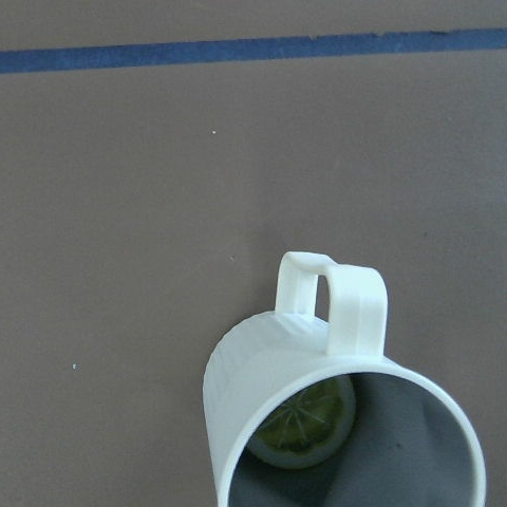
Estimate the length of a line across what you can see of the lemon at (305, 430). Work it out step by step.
Actual size ~ 5.1 cm
Edges: (266, 462), (354, 392)
Size in the image = sqrt((354 - 266)**2 + (462 - 392)**2) = 112 px
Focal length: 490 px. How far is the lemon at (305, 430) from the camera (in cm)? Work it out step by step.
Distance from the camera = focal length * actual size / size in the image = 490 * 5.1 / 112 = 22.3 cm
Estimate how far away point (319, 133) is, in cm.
23.2
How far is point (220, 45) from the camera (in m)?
0.225
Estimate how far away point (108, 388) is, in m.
0.232
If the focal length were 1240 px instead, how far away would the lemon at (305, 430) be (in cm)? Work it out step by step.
Distance from the camera = focal length * actual size / size in the image = 1240 * 5.1 / 112 = 56.5 cm
